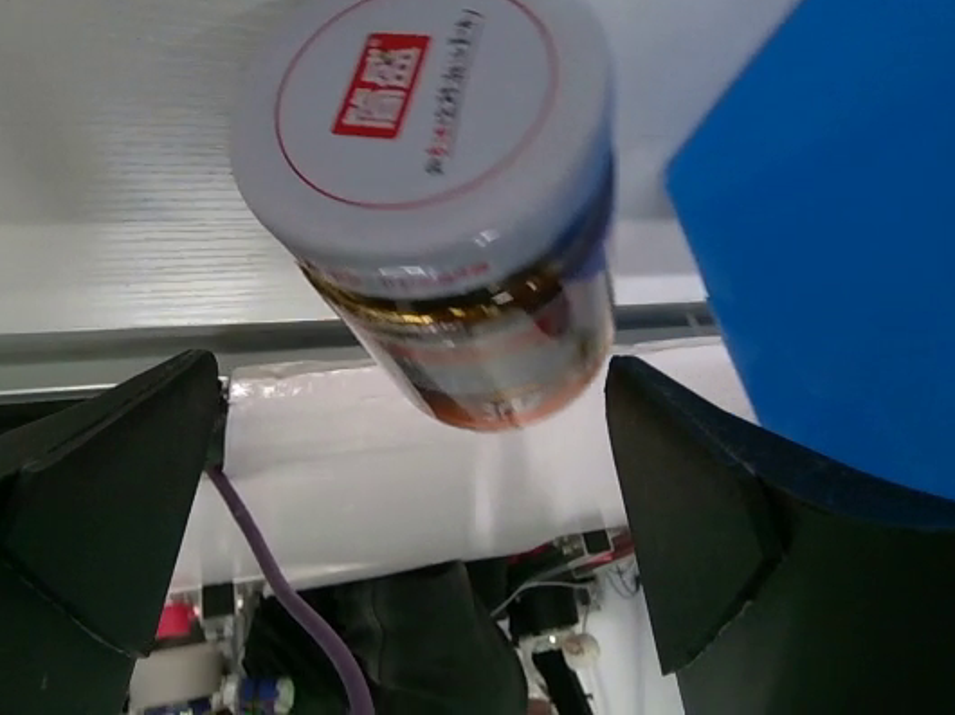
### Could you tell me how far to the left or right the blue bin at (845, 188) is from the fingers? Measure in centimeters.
right by 9 centimeters

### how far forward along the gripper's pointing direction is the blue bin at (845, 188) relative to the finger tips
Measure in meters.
about 0.02 meters

